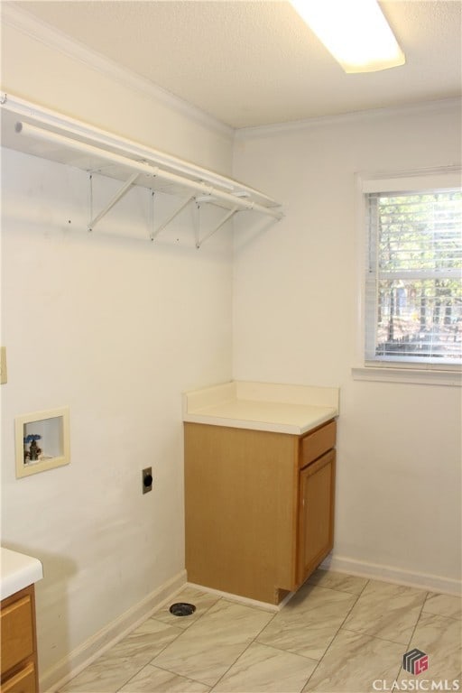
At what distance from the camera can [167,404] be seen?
2.72 metres

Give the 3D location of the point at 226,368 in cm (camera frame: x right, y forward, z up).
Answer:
(-2, 324, -12)

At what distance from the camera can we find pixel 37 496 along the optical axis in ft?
6.61

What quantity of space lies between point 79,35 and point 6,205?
26.6 inches

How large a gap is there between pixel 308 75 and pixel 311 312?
1163mm

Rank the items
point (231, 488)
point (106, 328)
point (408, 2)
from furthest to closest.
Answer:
point (231, 488), point (106, 328), point (408, 2)

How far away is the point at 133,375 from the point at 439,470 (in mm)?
1545

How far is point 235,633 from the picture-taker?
2.47 meters

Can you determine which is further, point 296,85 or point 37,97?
point 296,85

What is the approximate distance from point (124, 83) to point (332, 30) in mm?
893

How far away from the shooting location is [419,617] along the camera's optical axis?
2600mm

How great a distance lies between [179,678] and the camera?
217cm

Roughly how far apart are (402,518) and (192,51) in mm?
2324

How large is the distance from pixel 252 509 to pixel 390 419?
830 millimetres

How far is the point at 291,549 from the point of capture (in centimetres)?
259

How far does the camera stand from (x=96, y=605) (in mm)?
2303

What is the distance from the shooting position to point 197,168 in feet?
7.17

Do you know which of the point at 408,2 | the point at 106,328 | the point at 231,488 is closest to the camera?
the point at 408,2

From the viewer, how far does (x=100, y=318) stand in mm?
2281

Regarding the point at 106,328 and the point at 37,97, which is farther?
the point at 106,328

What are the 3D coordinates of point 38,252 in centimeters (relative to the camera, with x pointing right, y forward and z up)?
(-66, 199, 32)

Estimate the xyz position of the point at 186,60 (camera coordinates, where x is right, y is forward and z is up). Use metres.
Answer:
(-0.17, 2.23, 1.10)

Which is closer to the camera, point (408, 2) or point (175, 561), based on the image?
point (408, 2)
